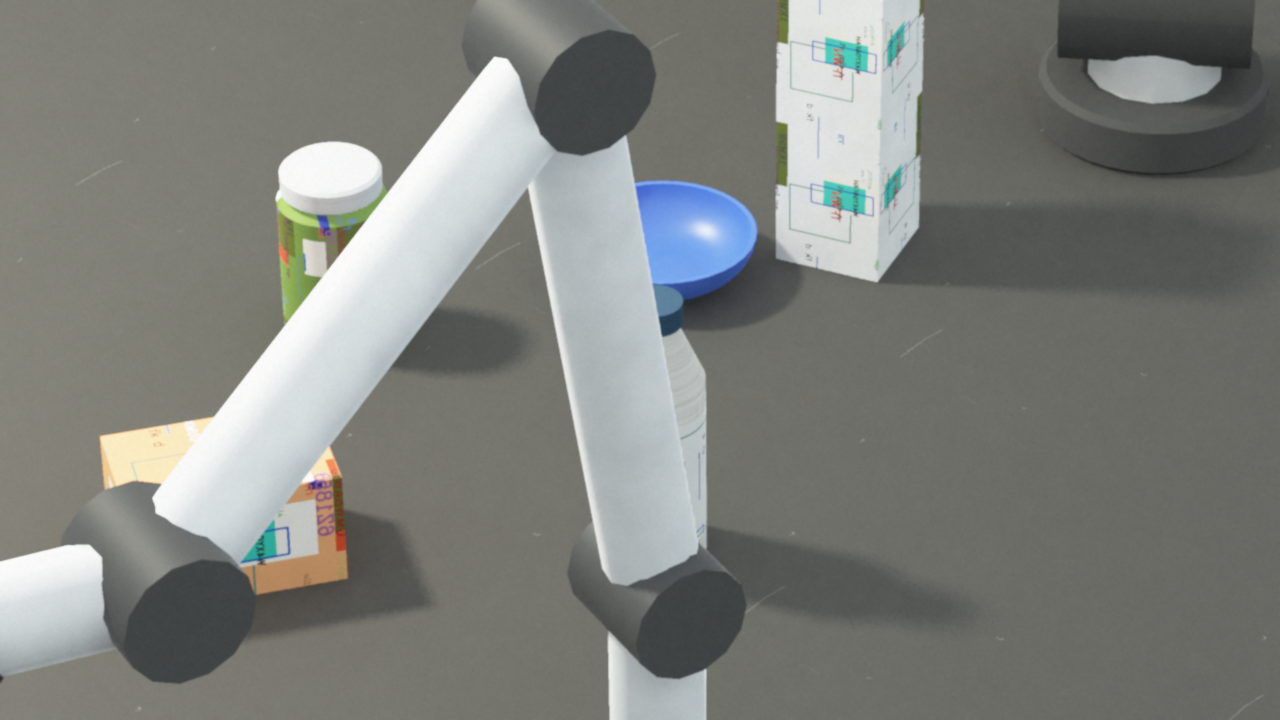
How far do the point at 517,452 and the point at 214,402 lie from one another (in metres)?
0.178

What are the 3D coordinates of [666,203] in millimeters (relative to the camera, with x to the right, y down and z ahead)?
(16, -92, 2823)

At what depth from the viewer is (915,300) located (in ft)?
9.083

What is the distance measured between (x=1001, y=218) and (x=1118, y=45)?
0.125 m

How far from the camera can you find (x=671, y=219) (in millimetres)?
2822

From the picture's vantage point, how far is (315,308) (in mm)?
1994

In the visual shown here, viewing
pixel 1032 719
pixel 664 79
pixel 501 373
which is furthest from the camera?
pixel 664 79

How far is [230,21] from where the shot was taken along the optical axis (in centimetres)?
304.2

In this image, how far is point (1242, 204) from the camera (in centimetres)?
285.0

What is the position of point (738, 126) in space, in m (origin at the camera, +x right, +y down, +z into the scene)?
(0.060, -0.142, 2.929)

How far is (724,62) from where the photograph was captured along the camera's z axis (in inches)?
117.83

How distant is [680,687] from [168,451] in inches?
15.98

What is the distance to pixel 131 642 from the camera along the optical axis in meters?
1.939

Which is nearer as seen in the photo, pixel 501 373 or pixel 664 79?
pixel 501 373

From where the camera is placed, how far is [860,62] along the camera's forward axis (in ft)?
8.881

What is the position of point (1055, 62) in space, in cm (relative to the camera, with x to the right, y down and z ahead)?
(25.1, -18.0, 292.0)

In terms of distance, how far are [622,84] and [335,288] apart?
0.500ft

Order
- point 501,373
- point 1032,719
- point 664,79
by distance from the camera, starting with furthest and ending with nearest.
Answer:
point 664,79, point 501,373, point 1032,719

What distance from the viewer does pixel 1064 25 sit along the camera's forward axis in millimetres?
2845

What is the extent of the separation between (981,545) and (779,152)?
30.8cm

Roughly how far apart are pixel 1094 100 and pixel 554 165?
87.8 centimetres

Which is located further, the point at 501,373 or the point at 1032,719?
the point at 501,373
